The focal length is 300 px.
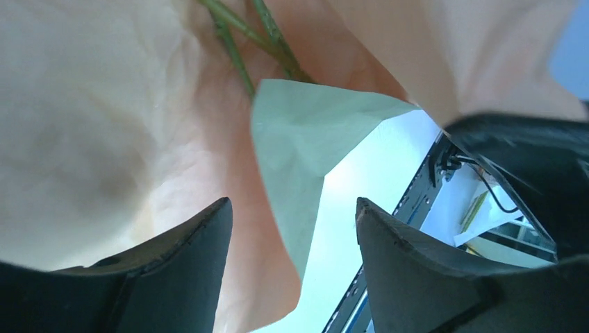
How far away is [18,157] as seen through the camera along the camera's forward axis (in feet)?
0.37

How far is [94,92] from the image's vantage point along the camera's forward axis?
5.01 inches

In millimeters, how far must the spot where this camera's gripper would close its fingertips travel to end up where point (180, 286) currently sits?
75

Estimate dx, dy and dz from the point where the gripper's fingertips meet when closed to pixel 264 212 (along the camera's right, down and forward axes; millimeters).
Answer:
(-22, 16, 75)

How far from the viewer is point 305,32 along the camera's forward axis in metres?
0.21

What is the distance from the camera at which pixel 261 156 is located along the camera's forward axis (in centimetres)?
20.7

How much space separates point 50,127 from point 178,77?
0.06 meters

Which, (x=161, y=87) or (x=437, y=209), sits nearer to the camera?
(x=161, y=87)

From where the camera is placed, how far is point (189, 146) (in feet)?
0.55

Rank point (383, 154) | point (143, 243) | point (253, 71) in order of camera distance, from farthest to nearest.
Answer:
point (383, 154) > point (253, 71) > point (143, 243)

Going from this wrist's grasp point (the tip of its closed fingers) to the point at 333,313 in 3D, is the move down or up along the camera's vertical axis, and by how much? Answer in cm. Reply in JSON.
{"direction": "down", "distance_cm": 16.0}

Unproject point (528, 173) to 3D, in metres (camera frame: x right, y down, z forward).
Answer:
(0.079, 0.002, 0.101)

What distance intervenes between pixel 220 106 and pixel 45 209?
0.315ft

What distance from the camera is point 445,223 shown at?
2.185ft

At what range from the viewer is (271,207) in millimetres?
227

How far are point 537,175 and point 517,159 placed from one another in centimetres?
1.4

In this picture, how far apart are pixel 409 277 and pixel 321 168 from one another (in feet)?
0.61

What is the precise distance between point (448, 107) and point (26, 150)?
0.16 m

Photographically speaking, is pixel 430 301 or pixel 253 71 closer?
pixel 430 301

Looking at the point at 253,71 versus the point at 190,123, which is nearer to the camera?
the point at 190,123

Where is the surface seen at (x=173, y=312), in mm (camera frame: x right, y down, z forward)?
(-33, 38, 79)

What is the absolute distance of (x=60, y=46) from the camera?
11.5 centimetres

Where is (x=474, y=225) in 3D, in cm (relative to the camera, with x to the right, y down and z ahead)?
(47.9, 15.6, 79.3)

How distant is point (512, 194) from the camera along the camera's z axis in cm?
11.7

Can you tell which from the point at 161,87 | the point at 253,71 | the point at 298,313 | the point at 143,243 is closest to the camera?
the point at 143,243

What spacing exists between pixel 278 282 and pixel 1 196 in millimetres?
191

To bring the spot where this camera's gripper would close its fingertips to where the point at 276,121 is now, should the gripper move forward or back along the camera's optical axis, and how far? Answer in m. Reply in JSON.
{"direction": "forward", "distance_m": 0.057}
